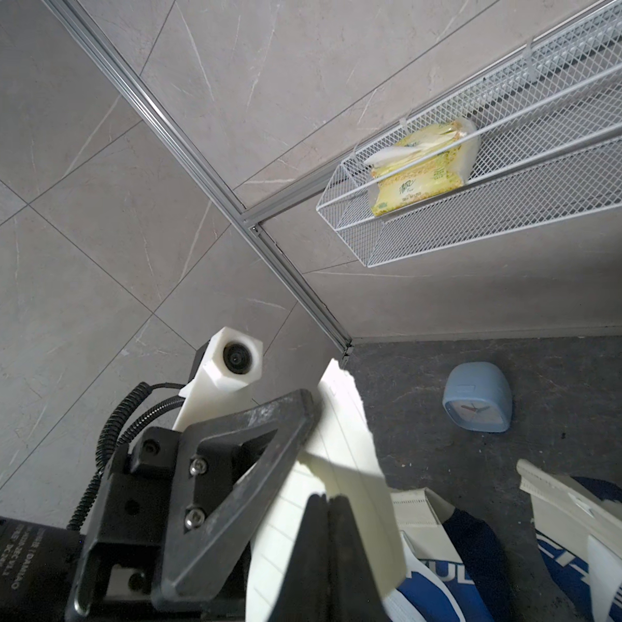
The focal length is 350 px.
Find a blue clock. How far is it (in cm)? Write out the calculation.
Location: (478, 403)
Endpoints: (443, 397), (511, 397)
Apparent size = 511 − 443 = 68 px
Real size ≈ 10.1 cm
Depth = focal length × real size ÷ apparent size = 350 × 10.1 ÷ 68 = 52.0 cm
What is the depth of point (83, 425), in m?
0.600
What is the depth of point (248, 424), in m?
0.143
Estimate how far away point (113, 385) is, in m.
0.634
